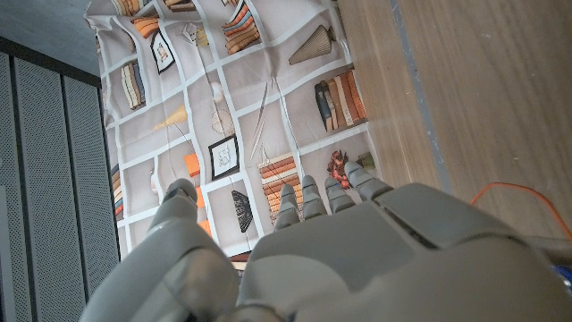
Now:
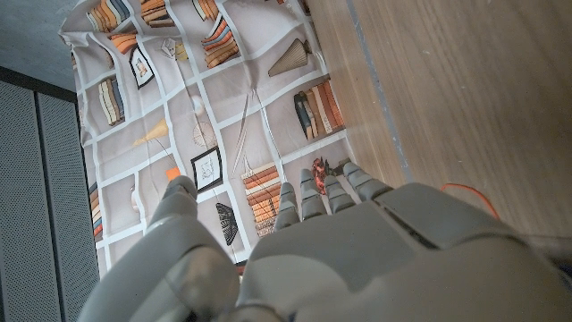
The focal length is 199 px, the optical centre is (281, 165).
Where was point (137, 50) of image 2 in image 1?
[158, 34]
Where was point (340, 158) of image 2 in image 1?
[361, 152]
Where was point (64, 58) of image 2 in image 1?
[89, 42]
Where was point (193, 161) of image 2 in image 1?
[210, 148]
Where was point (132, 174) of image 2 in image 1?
[152, 158]
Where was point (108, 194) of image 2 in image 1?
[129, 176]
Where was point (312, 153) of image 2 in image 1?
[331, 145]
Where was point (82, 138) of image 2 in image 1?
[105, 121]
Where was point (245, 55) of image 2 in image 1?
[266, 41]
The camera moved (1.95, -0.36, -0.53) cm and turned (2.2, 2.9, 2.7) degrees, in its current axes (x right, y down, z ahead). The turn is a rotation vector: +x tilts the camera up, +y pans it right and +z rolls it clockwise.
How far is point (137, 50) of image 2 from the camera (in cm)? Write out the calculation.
Match in image 1: (158, 34)
Lens distortion: small, but non-square pixels can throw off triangulation
Depth by eye ≈ 66.4 cm
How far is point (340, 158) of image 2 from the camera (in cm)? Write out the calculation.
Match in image 1: (361, 152)
Lens distortion: small
Without the rotation = (361, 152) rotated by (-2.2, -2.9, -2.7) degrees = (349, 156)
Disparity in x = 349 - 340 = 9 px, too small to triangulate
Depth by eye ≈ 52.2 cm
